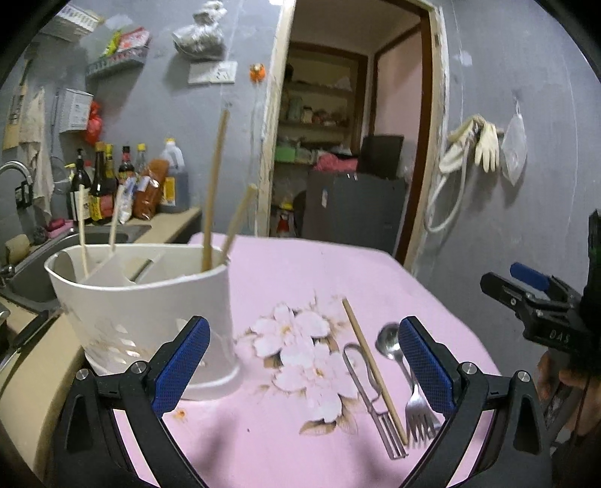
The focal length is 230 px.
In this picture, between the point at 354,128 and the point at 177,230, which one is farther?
the point at 354,128

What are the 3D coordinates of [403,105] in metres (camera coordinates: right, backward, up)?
(0.695, -1.232, 1.016)

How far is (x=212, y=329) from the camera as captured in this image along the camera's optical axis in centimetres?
15.1

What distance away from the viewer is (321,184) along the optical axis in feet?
4.453

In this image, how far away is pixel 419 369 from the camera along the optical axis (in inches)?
3.14

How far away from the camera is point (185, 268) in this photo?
181 mm

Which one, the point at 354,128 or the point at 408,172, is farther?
the point at 354,128

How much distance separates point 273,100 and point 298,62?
1.560m

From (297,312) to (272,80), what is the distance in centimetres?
76.9

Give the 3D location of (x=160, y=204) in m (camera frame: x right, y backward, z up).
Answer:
(-0.467, -0.651, 0.161)

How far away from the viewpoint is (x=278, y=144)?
1818 mm

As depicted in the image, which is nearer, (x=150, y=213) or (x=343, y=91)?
(x=150, y=213)

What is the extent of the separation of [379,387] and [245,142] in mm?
786

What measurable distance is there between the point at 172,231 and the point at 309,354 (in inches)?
19.27

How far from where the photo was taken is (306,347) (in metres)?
0.250

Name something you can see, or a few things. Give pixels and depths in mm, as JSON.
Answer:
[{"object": "pink tablecloth", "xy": [301, 270], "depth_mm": 415}, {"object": "fork", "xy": [419, 413], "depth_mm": 166}, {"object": "spoon", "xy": [389, 340], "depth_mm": 251}, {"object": "loop handle", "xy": [366, 390], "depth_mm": 198}, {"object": "white utensil holder", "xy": [150, 312], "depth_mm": 123}]

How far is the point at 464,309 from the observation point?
0.794m

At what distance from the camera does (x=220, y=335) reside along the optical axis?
0.159m
